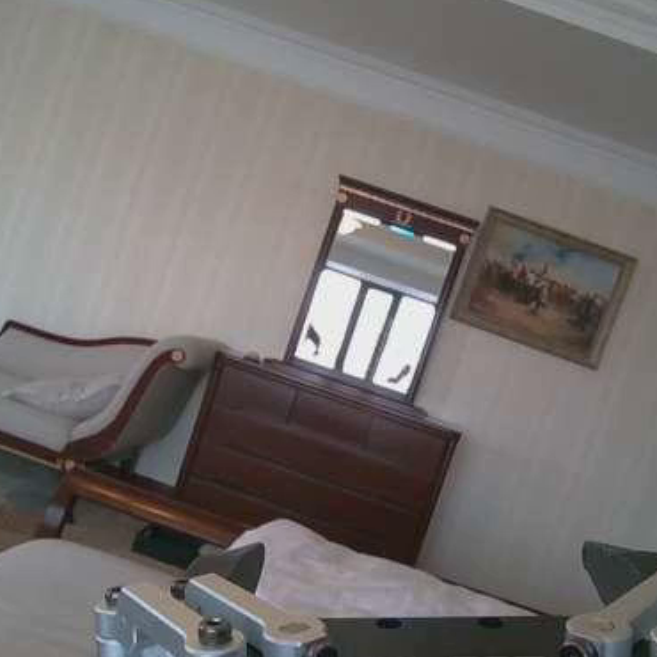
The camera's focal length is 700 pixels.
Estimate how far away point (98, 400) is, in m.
2.95
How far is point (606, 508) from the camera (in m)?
3.62
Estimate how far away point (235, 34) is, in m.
3.51
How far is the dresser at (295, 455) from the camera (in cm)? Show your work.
Actual size ≈ 112.7 cm
Opposite edges: (198, 422), (434, 504)
Size in pixels = √((434 − 198)² + (504 − 422)²) = 250 px
Depth = focal length × actual size / size in pixels = 700 × 112.7 / 250 = 315.6 cm
